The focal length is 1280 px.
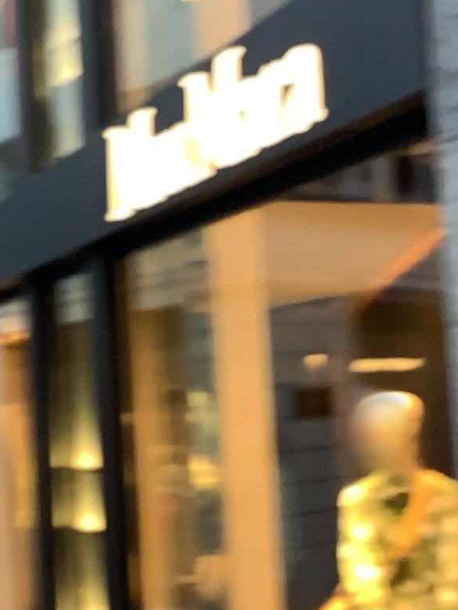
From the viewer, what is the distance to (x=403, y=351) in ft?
14.5

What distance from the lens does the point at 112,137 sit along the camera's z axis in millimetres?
4865

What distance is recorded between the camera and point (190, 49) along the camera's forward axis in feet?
15.6

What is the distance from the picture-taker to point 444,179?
116 inches

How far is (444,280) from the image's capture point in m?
2.95

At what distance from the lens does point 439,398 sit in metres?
4.27

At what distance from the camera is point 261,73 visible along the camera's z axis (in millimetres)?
3750

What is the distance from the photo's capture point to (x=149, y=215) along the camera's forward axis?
4.53 metres

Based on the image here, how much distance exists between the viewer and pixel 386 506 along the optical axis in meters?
4.46

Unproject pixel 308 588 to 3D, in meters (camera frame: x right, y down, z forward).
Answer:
(0.30, 1.05, 4.77)
